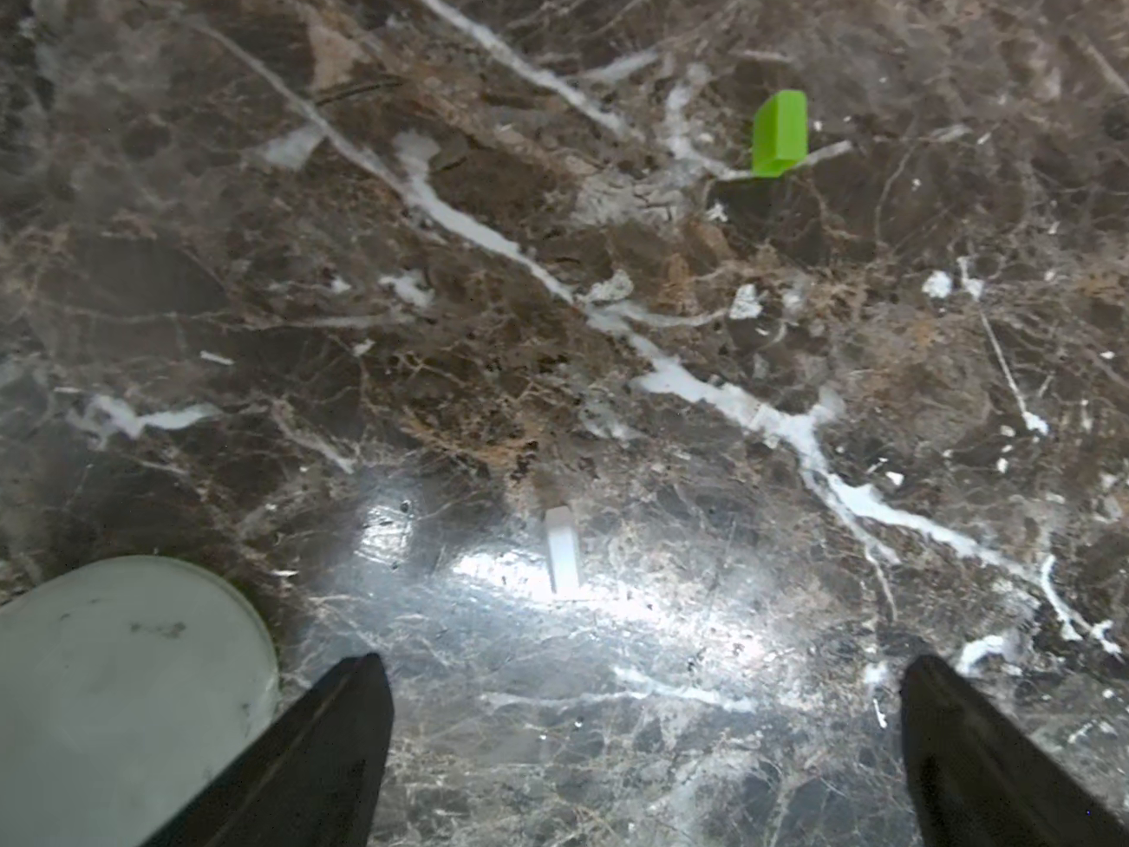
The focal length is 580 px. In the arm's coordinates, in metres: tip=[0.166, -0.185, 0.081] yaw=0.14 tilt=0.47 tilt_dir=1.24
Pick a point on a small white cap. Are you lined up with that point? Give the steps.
Small white cap: at (561, 550)
Going straight down, the gripper lands at: (581, 533)
Gap right in the image ≈ -0.006 m
Gap up in the image ≈ -0.004 m
Image right, in the arm's axes = (cos(yaw), sin(yaw)) = (cos(0.14), sin(0.14)) = (0.990, 0.140)
Image up, in the arm's axes = (-sin(yaw), cos(yaw)) = (-0.140, 0.990)
Move = gap right * image right + gap up * image up = -0.006 * (0.990, 0.140) + (-0.004) * (-0.140, 0.990) = (-0.005, -0.005) m
Target = tip + move = (0.166, -0.185) + (-0.005, -0.005) = (0.161, -0.190) m
Distance to move = sqrt((-0.005)^2 + (-0.005)^2) = 0.007 m
Lined up (within 0.02 m)? 0.007 < 0.02, so yes
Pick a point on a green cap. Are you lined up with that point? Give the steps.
Green cap: at (779, 133)
Going straight down, the gripper lands at: (581, 533)
Gap right in the image ≈ 0.048 m
Gap up in the image ≈ 0.100 m
Image right, in the arm's axes = (cos(yaw), sin(yaw)) = (cos(0.14), sin(0.14)) = (0.990, 0.140)
Image up, in the arm's axes = (-sin(yaw), cos(yaw)) = (-0.140, 0.990)
Move = gap right * image right + gap up * image up = 0.048 * (0.990, 0.140) + 0.100 * (-0.140, 0.990) = (0.034, 0.106) m
Target = tip + move = (0.166, -0.185) + (0.034, 0.106) = (0.200, -0.079) m
Distance to move = sqrt(0.034^2 + 0.106^2) = 0.111 m
Lined up (within 0.02 m)? 0.111 >= 0.02, so no
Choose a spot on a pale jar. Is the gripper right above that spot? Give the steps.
Pale jar: at (38, 720)
Going straight down, the gripper lands at: (581, 533)
Gap right in the image ≈ -0.100 m
Gap up in the image ≈ -0.008 m
Image right, in the arm's axes = (cos(yaw), sin(yaw)) = (cos(0.14), sin(0.14)) = (0.990, 0.140)
Image up, in the arm's axes = (-sin(yaw), cos(yaw)) = (-0.140, 0.990)
Move = gap right * image right + gap up * image up = -0.100 * (0.990, 0.140) + (-0.008) * (-0.140, 0.990) = (-0.098, -0.022) m
Target = tip + move = (0.166, -0.185) + (-0.098, -0.022) = (0.068, -0.207) m
Distance to move = sqrt((-0.098)^2 + (-0.022)^2) = 0.100 m
Lined up (within 0.02 m)? 0.100 >= 0.02, so no
